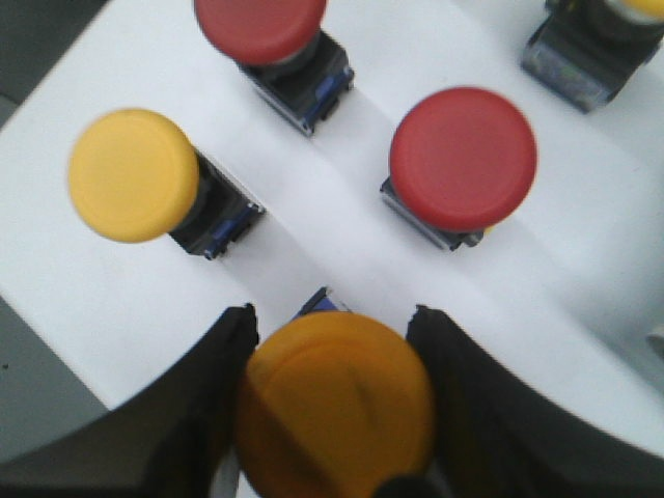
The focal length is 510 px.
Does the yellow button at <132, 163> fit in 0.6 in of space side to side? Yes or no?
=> No.
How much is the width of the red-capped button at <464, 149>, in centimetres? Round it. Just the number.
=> 4
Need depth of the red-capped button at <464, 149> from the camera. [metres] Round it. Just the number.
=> 0.15
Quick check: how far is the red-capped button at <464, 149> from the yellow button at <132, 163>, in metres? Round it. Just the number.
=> 0.09
